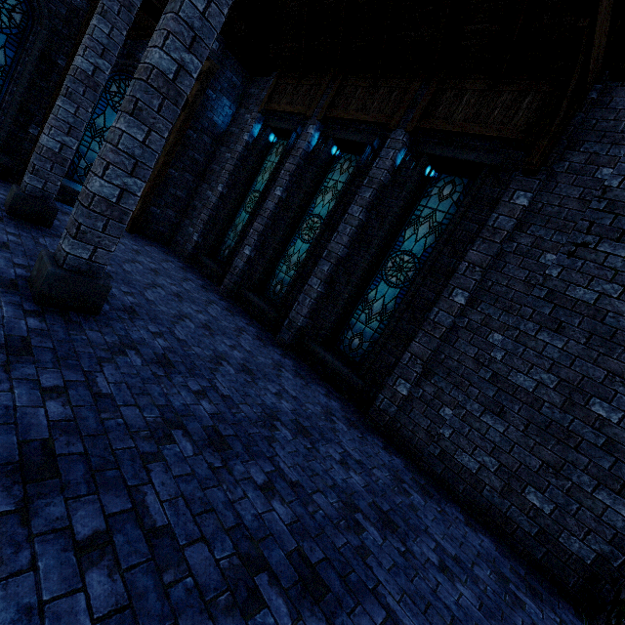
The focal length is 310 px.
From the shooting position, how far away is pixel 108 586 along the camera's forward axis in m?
1.71

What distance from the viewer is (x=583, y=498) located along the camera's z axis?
4195 millimetres

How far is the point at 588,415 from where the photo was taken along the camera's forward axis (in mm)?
4344

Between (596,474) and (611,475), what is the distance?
6.2 inches

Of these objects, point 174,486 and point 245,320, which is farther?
point 245,320

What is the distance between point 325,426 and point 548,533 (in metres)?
3.36

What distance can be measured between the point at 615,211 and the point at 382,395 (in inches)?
183

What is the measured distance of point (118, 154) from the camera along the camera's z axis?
3.76 meters

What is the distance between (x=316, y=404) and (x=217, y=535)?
3380 mm

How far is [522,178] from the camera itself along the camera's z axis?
17.8 ft

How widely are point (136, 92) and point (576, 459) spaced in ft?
24.2

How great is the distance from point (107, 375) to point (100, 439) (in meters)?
0.98

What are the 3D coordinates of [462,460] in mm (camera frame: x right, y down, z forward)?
(2440, 2408, 5086)

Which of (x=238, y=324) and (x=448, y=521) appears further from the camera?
(x=238, y=324)

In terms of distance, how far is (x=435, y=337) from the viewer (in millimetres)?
5691

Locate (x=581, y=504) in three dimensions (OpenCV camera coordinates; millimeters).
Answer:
(3609, 2574, 4191)

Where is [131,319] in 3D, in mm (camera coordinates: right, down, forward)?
(-2797, 113, 4824)

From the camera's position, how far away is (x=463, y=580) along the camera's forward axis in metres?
3.31

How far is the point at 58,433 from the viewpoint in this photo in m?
2.40

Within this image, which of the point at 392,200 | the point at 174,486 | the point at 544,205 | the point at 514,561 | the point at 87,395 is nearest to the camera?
the point at 174,486

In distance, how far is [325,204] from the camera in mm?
8633

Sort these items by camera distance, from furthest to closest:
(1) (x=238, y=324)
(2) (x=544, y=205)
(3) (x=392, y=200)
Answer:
(1) (x=238, y=324)
(3) (x=392, y=200)
(2) (x=544, y=205)

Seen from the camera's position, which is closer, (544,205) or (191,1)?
(191,1)
